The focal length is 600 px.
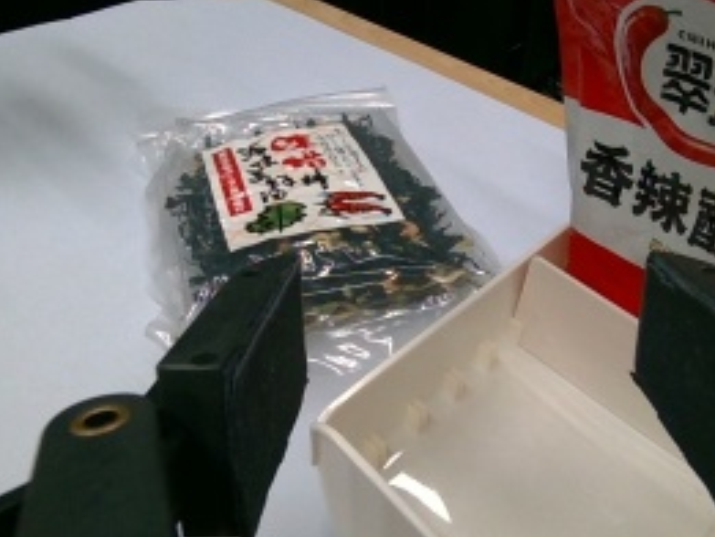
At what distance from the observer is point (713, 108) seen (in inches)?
7.59

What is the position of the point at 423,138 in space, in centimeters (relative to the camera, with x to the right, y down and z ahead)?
(5.2, -10.1, 45.8)

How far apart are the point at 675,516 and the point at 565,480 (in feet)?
0.151

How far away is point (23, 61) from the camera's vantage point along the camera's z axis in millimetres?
541

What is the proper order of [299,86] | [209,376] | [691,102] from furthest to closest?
[299,86] → [691,102] → [209,376]

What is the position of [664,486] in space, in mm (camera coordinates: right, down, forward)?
(132, 94, 245)

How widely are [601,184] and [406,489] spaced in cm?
15.6

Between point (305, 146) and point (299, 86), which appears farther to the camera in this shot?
point (299, 86)

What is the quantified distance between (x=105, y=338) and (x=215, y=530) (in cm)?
26.6

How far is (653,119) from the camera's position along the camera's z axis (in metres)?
0.221

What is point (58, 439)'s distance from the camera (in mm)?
66

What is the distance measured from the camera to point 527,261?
0.276 meters

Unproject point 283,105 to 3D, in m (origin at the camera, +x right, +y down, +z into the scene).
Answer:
(-0.056, -0.127, 0.468)

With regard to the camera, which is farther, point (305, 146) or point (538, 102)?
point (538, 102)

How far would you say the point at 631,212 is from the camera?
9.69 inches

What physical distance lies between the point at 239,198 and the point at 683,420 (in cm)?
30.8

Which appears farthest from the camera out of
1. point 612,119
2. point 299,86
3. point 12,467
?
point 299,86

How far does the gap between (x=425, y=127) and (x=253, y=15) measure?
27.7cm

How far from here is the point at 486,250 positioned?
34.4 centimetres

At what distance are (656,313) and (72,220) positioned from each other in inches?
14.59

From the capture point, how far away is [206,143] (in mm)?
421

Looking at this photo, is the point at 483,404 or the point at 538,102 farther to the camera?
the point at 538,102

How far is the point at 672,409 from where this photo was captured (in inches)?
3.39
